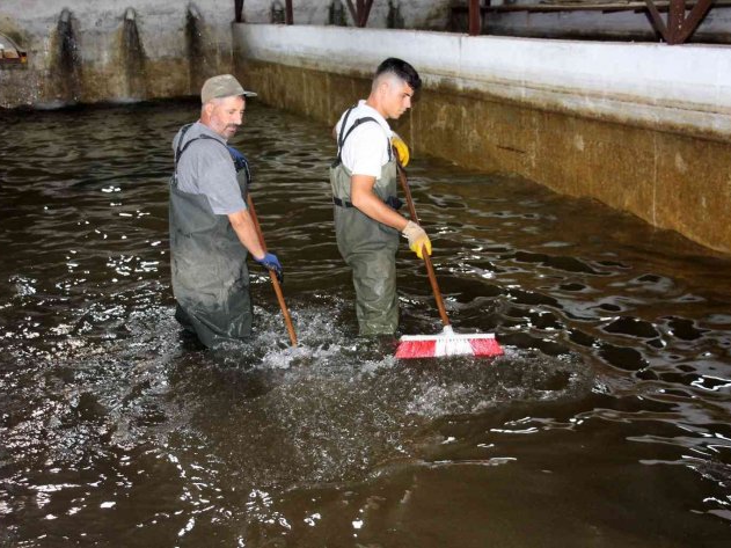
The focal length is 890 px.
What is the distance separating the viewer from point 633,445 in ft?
15.5

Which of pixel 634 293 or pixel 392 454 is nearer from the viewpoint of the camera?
pixel 392 454

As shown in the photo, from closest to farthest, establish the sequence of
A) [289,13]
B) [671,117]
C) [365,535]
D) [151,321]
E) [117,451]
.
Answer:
[365,535] < [117,451] < [151,321] < [671,117] < [289,13]

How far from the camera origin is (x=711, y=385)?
5.37 metres

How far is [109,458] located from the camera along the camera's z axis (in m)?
4.75

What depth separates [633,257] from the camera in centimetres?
778

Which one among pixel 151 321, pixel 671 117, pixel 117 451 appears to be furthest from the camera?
pixel 671 117

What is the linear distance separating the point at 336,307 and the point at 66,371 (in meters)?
2.07

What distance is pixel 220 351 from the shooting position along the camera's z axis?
5902 millimetres

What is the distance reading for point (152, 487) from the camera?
4.45 m

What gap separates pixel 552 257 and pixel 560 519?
419 centimetres

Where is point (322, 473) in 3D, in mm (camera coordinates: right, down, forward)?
(-217, 1007, 4491)

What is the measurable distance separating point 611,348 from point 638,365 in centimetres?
31

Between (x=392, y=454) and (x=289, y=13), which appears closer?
(x=392, y=454)

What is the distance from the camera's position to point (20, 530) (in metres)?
4.07

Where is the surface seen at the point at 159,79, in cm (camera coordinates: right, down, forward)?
(-458, -432, 1971)

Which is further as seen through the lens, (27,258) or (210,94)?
(27,258)

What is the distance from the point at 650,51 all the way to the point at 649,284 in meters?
2.48

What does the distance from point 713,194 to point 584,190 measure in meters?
1.88

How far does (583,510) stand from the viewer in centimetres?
413

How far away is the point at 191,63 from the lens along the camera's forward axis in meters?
19.9

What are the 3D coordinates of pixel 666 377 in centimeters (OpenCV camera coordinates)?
(186, 64, 551)

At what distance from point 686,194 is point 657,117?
79 centimetres
